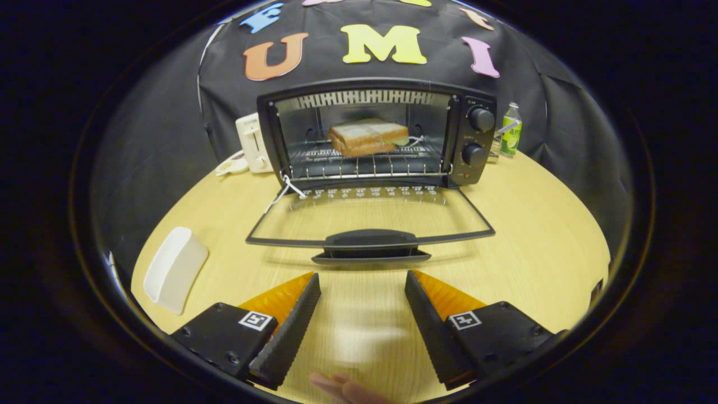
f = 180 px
the surface at (x=287, y=175) z-depth: 25.1 centimeters
the surface at (x=315, y=197) z-depth: 28.4 centimeters
the surface at (x=445, y=256) z-depth: 18.5 centimeters
the surface at (x=231, y=261) z-depth: 18.4 centimeters
the surface at (x=451, y=183) z-depth: 26.5 centimeters
the surface at (x=378, y=297) z-depth: 15.2 centimeters
true distance the surface at (x=315, y=197) to the surface at (x=296, y=312): 21.9 centimeters
